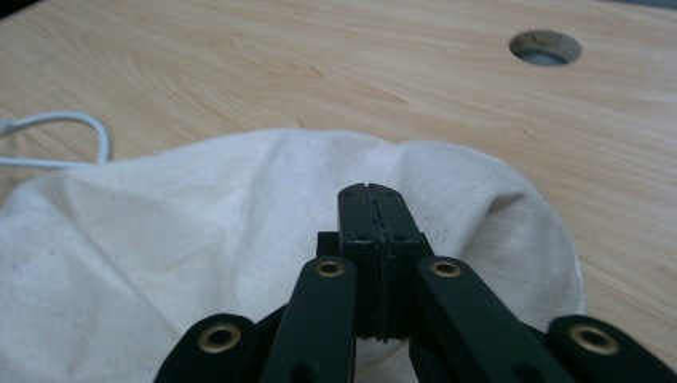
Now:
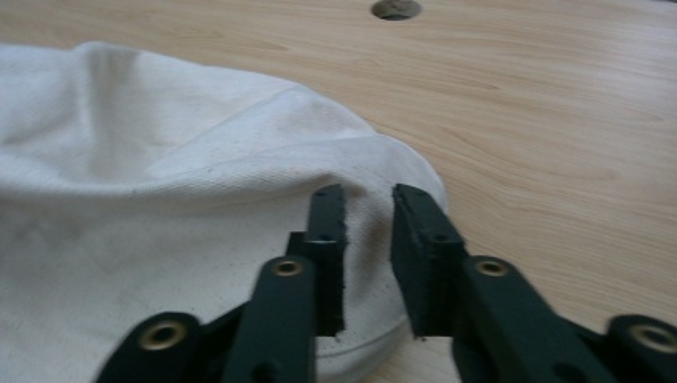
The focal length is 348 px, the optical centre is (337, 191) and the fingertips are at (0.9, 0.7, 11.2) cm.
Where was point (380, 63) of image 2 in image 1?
[539, 137]
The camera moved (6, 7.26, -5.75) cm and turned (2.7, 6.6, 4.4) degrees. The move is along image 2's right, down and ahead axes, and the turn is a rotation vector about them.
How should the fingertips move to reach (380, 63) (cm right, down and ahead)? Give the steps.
Same point in image 1: (539, 137)
Lens distortion: small
Without the rotation = (539, 137) rotated by (-2.7, -6.6, -4.4) degrees = (484, 143)
Disparity in x = 484 - 380 = 104 px
Pixels from centre = 484 - 337 = 147 px
Depth = (focal length * move right - pixels from centre * move ahead) / disparity = (348 * 6 - 147 * (-5.75)) / 104 = (2088 - (-845.25)) / 104 = 2933.25 / 104 = 28.2 cm
Right of the camera = (x - centre x) * depth / focal length = (380 - 337) * 28.2 / 348 = 3.5 cm
Down from the camera = (y - centre y) * depth / focal length = (63 - 191) * 28.2 / 348 = -10.4 cm
Offset = (right, down, depth) - fingertips = (3.5, -10.4, 28.2) - (0.9, 0.7, 11.2) = (2.6, -11.1, 17.0) cm
If I closed now, would that point be between the fingertips? no
